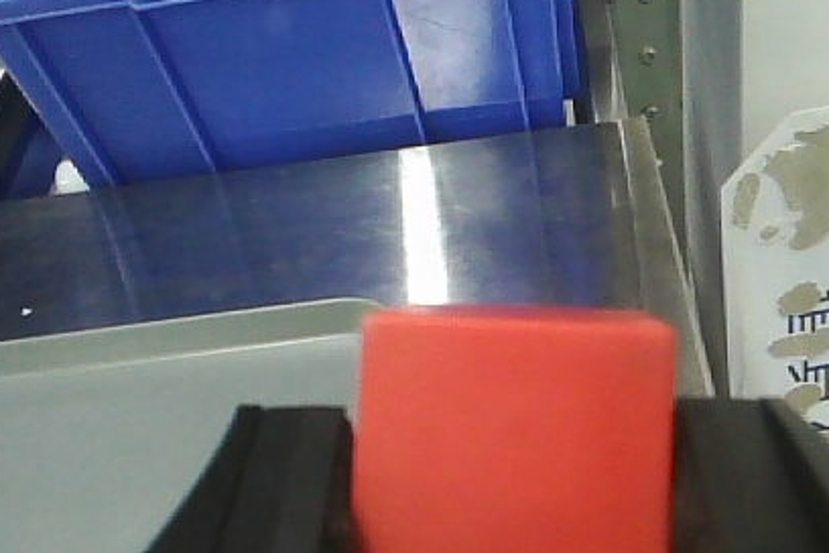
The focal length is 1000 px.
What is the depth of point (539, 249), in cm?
51.0
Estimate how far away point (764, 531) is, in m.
0.09
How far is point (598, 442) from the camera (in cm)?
11.0
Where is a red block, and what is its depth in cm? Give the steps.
Position in the image: (515, 434)
Endpoints: (355, 472), (669, 483)
Size in the image = sqrt((669 - 355)**2 + (483 - 472)**2) = 314 px
Physical size ~ 3.4 cm
Depth = focal length * physical size / size in the image = 1000 * 3.4 / 314 = 10.8 cm
